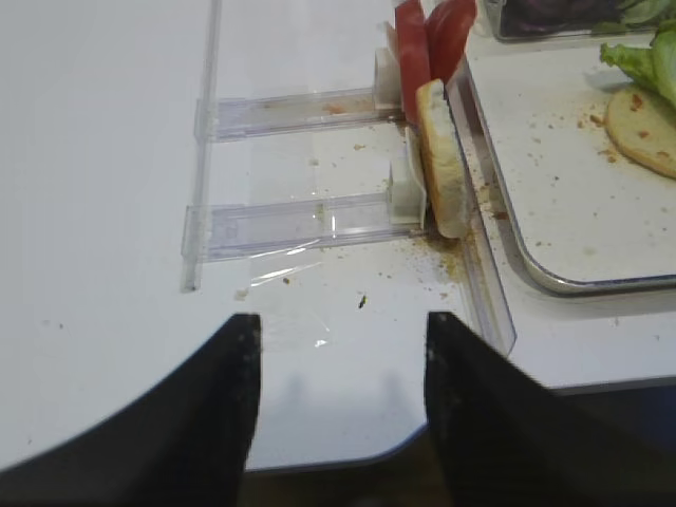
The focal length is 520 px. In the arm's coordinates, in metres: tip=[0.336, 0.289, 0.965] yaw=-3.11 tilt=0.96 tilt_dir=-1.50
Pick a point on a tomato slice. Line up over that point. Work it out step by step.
Tomato slice: pixel (449, 23)
Going straight down, the gripper lands at: (357, 465)
Offset right in the image ~ 0.066 m
Offset up in the image ~ 0.239 m
Image right, in the arm's axes = (cos(yaw), sin(yaw)) = (cos(-3.11), sin(-3.11)) = (-1.000, -0.032)
Image up, in the arm's axes = (-sin(yaw), cos(yaw)) = (0.032, -1.000)
Move = offset right * image right + offset up * image up = 0.066 * (-1.000, -0.032) + 0.239 * (0.032, -1.000) = (-0.058, -0.241) m
New position = tip + move = (0.336, 0.289) + (-0.058, -0.241) = (0.278, 0.048) m
Distance to move = sqrt((-0.058)**2 + (-0.241)**2) = 0.248 m
Lined up to begin with (within 0.02 m)? 0.248 >= 0.02, so no
